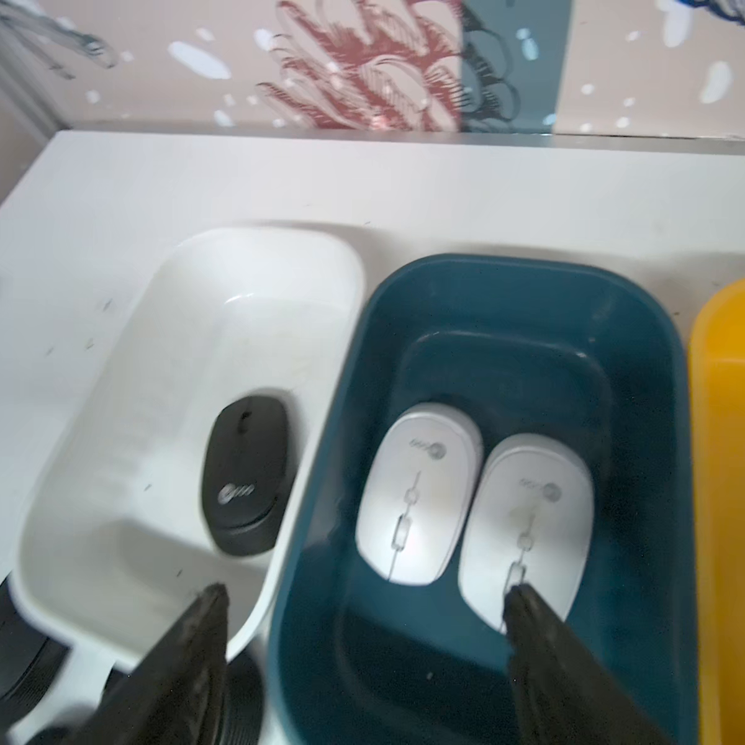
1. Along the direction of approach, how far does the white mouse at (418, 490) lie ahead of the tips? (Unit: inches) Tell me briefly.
4.6 inches or so.
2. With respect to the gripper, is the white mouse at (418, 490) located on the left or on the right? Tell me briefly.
Right, that's it.
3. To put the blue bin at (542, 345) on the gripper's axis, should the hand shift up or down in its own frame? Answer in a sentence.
For pointing at the blue bin at (542, 345), the required vertical shift in the gripper frame is down.
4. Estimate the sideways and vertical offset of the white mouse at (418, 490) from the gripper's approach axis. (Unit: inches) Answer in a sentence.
Go 1.1 inches to the right and 2.9 inches down.
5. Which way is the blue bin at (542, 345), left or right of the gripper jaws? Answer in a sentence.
I'm going with right.
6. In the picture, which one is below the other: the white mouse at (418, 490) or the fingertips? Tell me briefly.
The fingertips appear below the white mouse at (418, 490) in the picture.
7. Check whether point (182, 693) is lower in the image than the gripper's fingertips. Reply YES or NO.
YES.
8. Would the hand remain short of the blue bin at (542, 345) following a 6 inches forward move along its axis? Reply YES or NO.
YES
